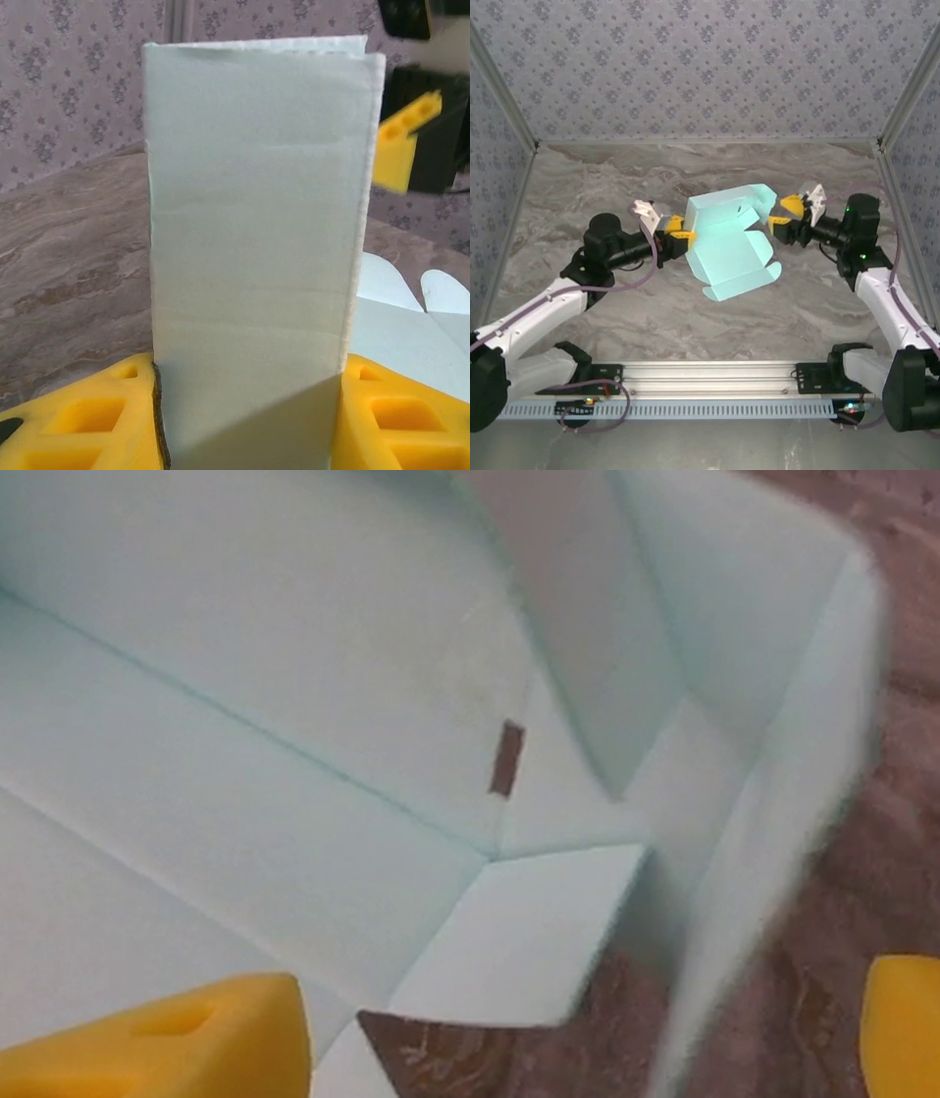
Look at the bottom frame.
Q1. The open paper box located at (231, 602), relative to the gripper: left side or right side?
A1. Left

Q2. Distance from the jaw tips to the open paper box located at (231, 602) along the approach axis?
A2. 4.2 in

